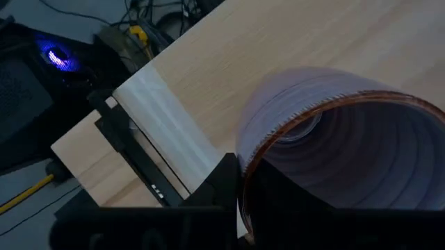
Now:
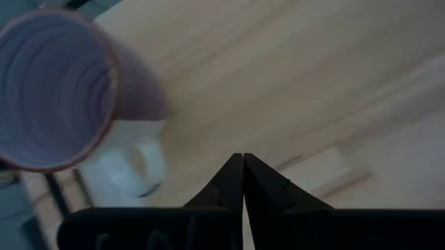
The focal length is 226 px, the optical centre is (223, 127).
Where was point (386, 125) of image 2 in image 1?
out of view
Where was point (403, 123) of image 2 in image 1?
out of view
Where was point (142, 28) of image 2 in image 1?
[246, 40]
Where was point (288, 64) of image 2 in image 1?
[413, 69]
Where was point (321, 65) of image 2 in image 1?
out of view
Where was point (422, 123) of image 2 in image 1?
out of view
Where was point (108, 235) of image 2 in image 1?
on the gripper
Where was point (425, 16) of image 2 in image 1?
out of view
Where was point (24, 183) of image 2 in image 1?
[89, 191]
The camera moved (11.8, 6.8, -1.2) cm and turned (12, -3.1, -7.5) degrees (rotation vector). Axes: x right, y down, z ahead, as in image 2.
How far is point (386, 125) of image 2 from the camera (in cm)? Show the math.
Same point in image 1: out of view, so can't triangulate
Depth by eye: about 31.5 cm
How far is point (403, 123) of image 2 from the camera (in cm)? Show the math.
Same point in image 1: out of view, so can't triangulate
Depth by eye: about 31.1 cm
